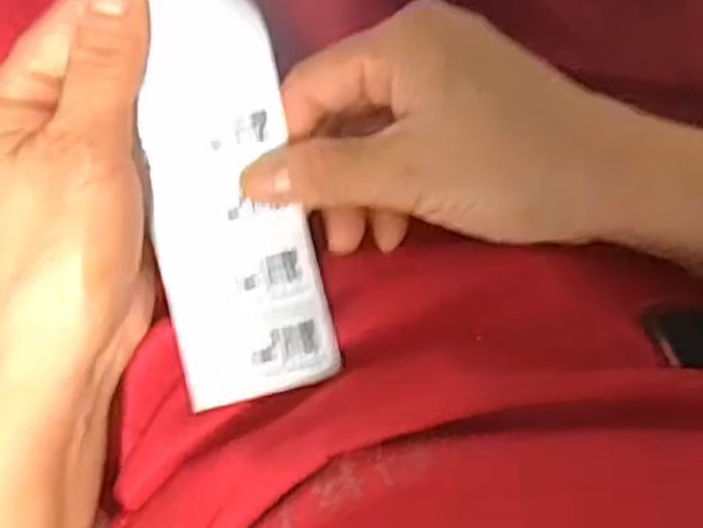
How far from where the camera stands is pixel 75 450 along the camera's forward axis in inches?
10.55

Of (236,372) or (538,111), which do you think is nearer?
(538,111)

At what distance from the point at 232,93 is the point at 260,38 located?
2.0 cm

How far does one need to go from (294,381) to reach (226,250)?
0.051 m

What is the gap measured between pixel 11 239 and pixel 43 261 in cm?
1.2

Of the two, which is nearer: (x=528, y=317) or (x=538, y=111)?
(x=538, y=111)

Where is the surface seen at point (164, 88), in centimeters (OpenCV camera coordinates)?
(-6.1, -5.7, 26.5)

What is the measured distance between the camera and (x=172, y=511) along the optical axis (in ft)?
0.947

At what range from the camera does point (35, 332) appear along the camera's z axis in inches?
9.48

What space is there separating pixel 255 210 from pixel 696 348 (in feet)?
0.488

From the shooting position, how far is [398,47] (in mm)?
253

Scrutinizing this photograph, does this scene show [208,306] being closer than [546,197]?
No

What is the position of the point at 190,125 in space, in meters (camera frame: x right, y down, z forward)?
(-0.053, -0.046, 0.270)

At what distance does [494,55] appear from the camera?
0.244 meters

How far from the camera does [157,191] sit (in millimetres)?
273

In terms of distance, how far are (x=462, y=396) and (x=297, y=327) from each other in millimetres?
65

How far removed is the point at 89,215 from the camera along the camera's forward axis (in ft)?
0.788

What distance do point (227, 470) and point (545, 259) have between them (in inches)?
5.02

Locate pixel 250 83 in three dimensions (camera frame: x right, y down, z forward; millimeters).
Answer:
(-33, -59, 268)

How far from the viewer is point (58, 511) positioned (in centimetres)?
26.5

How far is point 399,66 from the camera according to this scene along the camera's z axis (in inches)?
9.92
